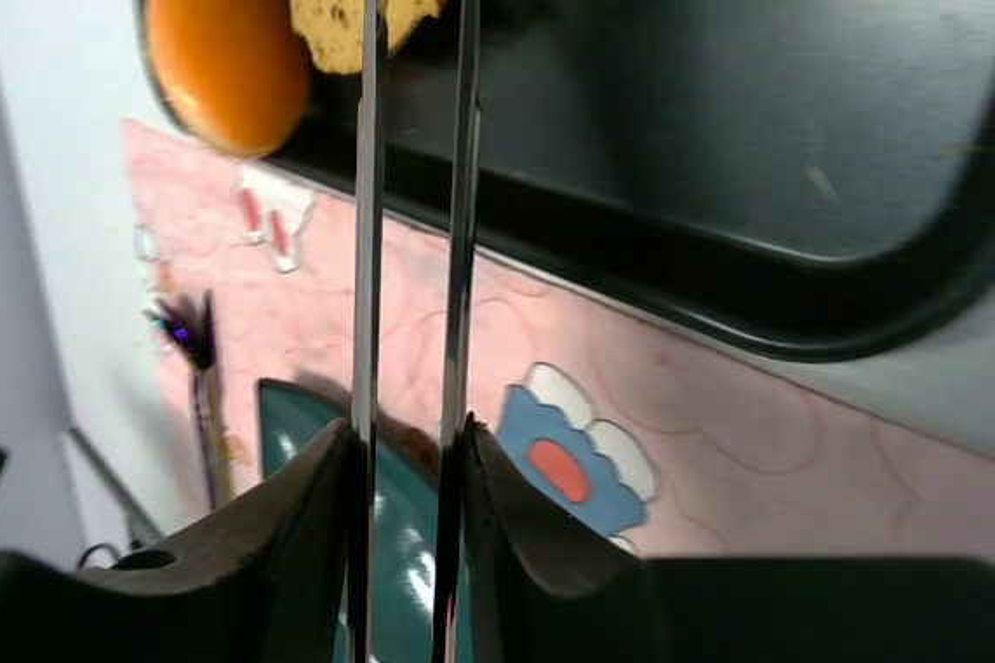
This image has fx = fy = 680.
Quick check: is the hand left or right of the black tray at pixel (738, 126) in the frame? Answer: left
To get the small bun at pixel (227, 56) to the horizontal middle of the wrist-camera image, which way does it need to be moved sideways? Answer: right
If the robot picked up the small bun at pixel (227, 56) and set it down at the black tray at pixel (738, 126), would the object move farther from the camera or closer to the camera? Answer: closer
